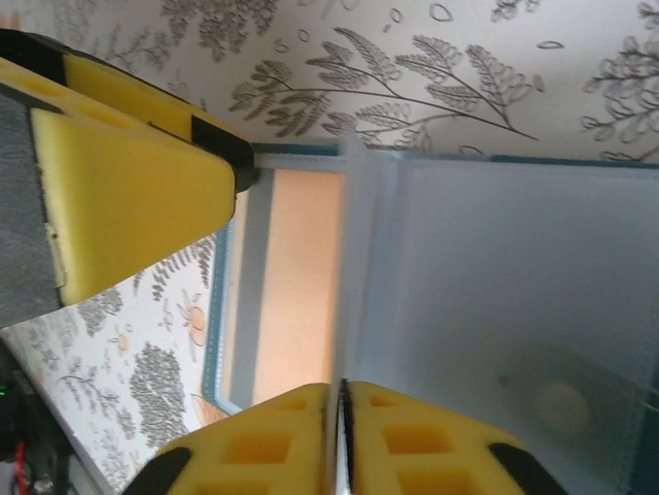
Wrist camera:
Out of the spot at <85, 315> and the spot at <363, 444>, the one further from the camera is the spot at <85, 315>.
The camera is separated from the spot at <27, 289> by 7.2 cm.
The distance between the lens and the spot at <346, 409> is 7.9 cm.
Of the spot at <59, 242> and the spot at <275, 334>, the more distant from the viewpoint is the spot at <275, 334>.
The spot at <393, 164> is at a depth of 10.6 cm.
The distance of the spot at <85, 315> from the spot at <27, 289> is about 22.0 cm.
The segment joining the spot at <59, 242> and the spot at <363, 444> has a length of 6.3 cm.
